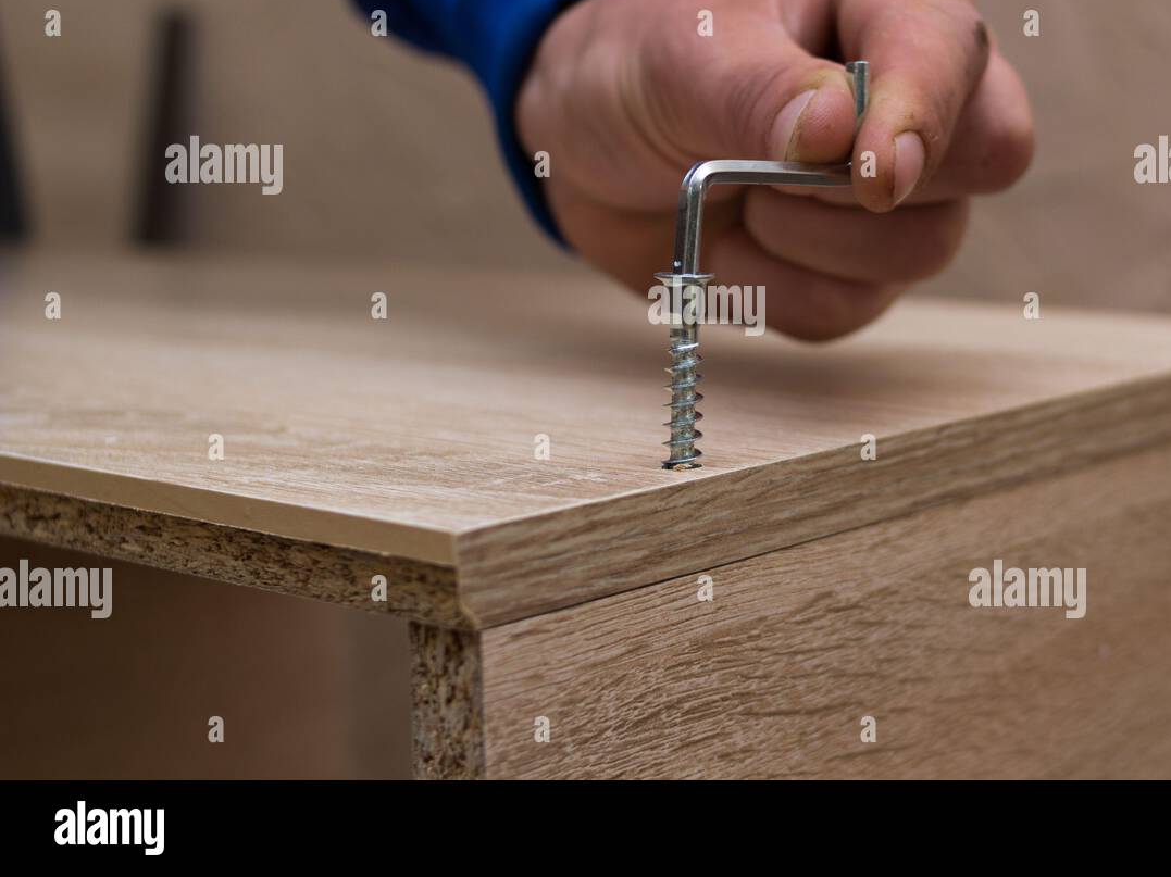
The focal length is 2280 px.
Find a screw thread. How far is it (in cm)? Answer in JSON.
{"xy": [683, 379], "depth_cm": 40.0}
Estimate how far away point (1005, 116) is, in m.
0.475
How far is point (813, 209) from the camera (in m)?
0.489
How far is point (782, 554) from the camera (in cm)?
40.9
